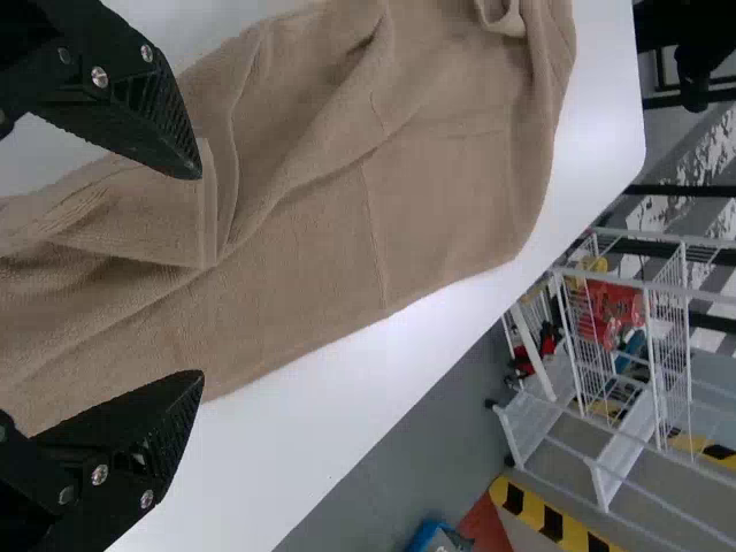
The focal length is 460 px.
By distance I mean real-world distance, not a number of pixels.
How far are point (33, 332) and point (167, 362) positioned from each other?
84mm

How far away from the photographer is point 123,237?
29.4 cm

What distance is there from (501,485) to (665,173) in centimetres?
210.3

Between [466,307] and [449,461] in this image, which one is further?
[449,461]

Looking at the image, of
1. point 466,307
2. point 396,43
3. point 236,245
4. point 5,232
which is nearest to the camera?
point 5,232

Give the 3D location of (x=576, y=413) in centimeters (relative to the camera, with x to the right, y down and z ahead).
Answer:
(78.5, 54.3, 173.9)

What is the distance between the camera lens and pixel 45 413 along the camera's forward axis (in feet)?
0.939

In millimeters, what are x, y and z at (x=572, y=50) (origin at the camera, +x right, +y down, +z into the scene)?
(237, -267, 535)

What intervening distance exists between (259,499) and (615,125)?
676mm

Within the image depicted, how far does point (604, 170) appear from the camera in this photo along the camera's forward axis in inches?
26.14

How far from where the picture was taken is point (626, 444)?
1.750 meters

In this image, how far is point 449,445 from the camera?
6.063 feet

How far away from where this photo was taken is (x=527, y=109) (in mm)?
493

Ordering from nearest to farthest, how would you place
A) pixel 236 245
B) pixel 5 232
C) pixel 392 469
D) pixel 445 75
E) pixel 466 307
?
pixel 5 232
pixel 236 245
pixel 445 75
pixel 466 307
pixel 392 469

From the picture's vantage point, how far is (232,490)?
1.236 ft

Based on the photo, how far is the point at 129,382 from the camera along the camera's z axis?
0.314 meters

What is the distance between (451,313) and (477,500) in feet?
6.136

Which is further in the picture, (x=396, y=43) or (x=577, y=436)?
(x=577, y=436)

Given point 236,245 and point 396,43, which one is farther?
point 396,43

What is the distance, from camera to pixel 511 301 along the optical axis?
1.880ft

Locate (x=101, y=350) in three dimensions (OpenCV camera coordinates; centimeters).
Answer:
(-18.1, 5.1, 29.9)

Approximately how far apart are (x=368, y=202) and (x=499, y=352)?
1.686 m

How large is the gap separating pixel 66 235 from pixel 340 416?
27.6cm
